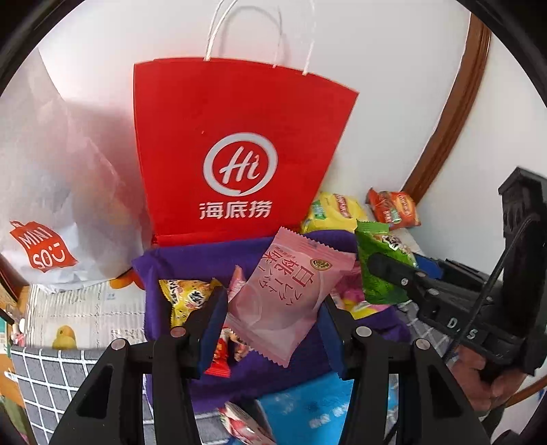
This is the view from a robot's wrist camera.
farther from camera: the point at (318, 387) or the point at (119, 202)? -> The point at (119, 202).
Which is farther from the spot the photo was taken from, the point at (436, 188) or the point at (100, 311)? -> The point at (436, 188).
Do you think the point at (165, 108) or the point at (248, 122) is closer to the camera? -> The point at (165, 108).
